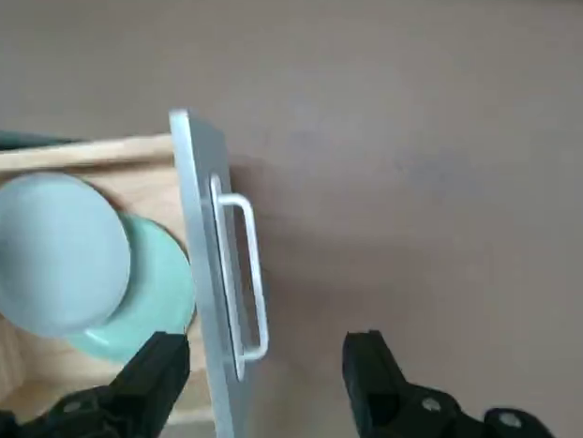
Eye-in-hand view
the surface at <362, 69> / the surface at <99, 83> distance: 42cm
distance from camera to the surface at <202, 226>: 31cm
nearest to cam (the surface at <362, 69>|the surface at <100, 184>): The surface at <100, 184>
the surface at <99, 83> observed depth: 58cm
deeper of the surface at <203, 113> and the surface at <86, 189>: The surface at <203, 113>
